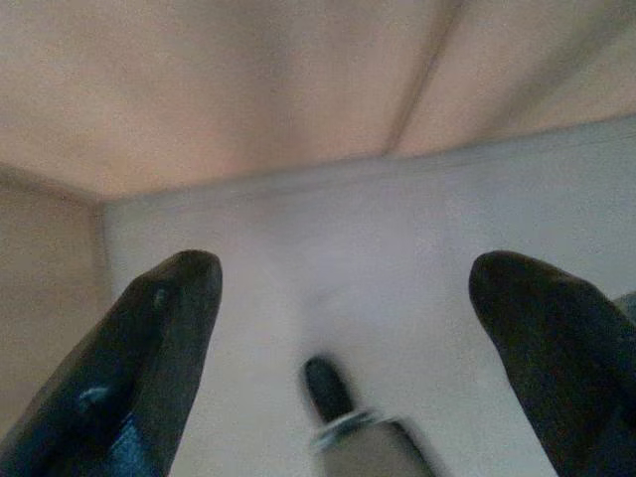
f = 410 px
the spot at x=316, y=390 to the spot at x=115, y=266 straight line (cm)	38
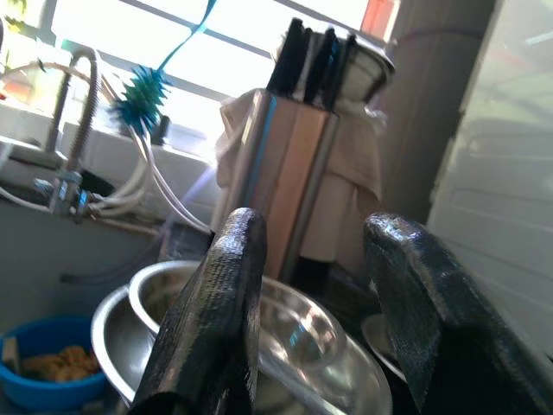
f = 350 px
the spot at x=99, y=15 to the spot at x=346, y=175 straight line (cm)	51
